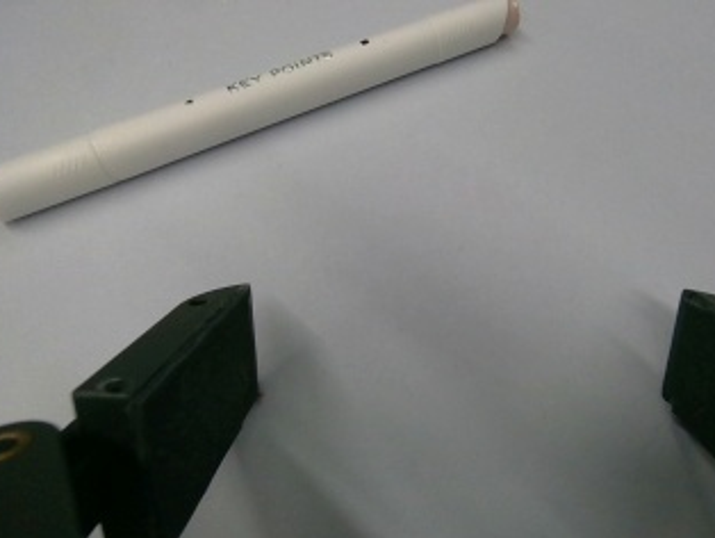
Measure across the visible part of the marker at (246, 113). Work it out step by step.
True size ≈ 1.3 cm
Edge pixels: (235, 80), (253, 132)
Apparent size = sqrt((253 - 235)^2 + (132 - 80)^2) = 55 px
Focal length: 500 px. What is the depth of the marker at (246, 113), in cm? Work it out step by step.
Depth = focal length * true size / apparent size = 500 * 1.3 / 55 = 11.8 cm
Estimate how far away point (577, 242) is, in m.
0.118
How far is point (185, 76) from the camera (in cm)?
14.2
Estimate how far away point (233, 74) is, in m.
0.143
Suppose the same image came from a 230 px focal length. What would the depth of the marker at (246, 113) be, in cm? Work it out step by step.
Depth = focal length * true size / apparent size = 230 * 1.3 / 55 = 5.4 cm
